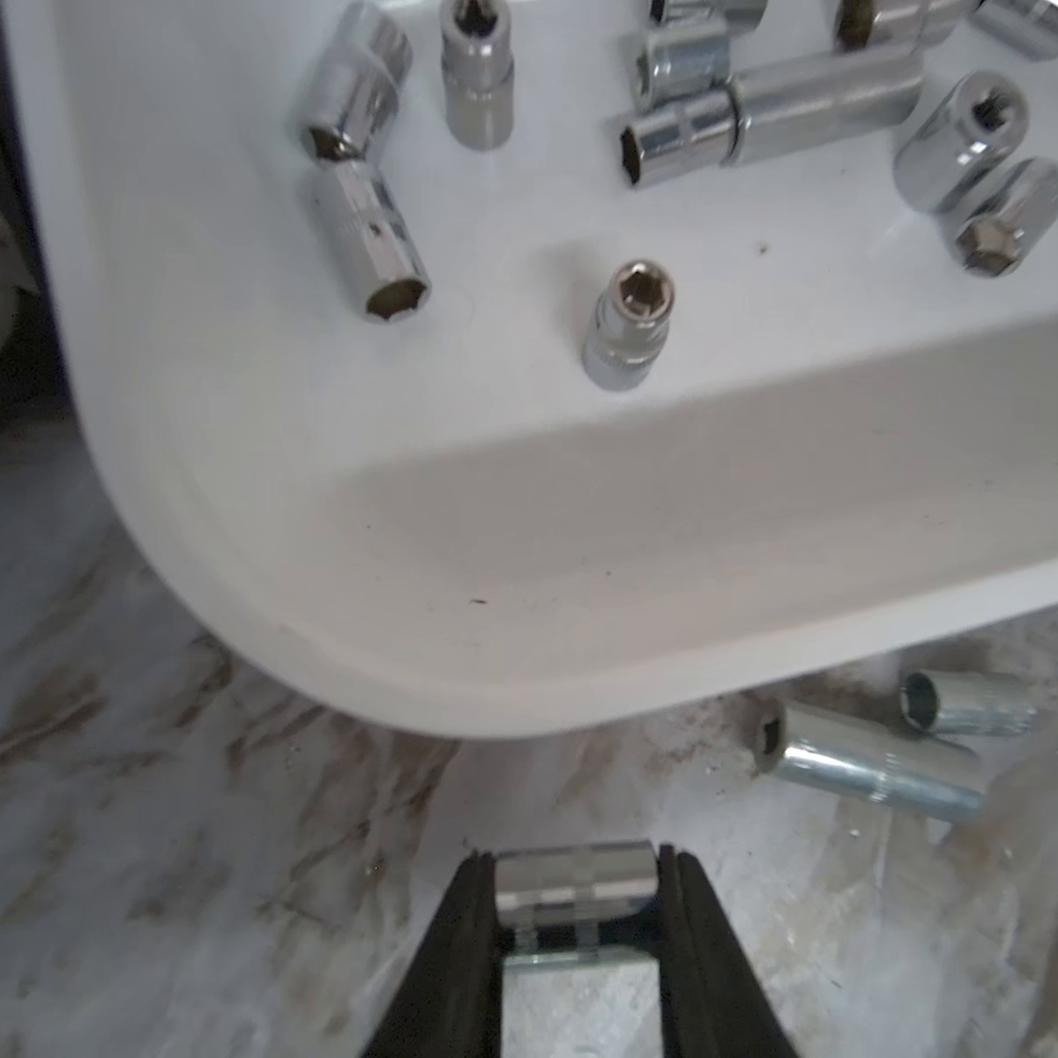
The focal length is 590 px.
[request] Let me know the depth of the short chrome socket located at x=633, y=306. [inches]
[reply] Approximately 4.7 inches.
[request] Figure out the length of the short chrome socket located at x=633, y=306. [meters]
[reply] About 0.027 meters.
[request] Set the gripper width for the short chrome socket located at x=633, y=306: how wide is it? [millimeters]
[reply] Something like 15 millimeters.
